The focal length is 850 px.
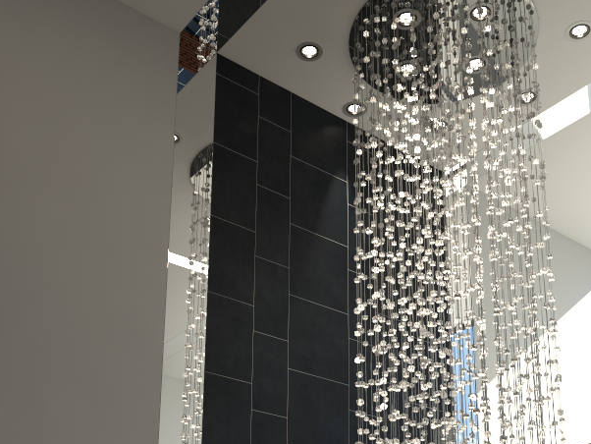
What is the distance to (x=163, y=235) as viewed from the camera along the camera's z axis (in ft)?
18.4

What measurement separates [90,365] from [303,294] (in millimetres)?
1799

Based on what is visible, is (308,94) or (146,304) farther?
(308,94)

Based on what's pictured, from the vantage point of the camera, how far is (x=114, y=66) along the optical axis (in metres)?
5.93

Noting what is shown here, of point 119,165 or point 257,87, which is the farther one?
point 257,87

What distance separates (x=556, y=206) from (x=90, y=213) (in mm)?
4679

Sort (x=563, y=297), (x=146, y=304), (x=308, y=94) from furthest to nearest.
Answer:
(x=563, y=297) → (x=308, y=94) → (x=146, y=304)

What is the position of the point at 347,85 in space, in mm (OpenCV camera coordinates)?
(392, -974, 6842)

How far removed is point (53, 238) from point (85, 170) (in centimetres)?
53

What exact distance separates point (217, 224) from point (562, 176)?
346cm

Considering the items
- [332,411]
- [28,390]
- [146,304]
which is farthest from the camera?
[332,411]

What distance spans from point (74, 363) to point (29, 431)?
0.49 meters

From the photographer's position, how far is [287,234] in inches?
248

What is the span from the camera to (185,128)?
609cm

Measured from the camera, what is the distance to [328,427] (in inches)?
228

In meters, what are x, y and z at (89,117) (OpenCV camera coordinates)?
(-1.27, -0.61, 5.64)

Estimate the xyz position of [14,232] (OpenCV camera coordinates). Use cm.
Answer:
(-158, 7, 498)

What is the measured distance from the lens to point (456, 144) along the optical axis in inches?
293

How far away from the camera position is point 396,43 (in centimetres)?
596

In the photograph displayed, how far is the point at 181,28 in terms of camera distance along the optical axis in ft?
21.0

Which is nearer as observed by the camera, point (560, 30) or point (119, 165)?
point (119, 165)

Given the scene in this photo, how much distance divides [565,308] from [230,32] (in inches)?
162

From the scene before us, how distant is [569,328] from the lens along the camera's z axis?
26.7 feet
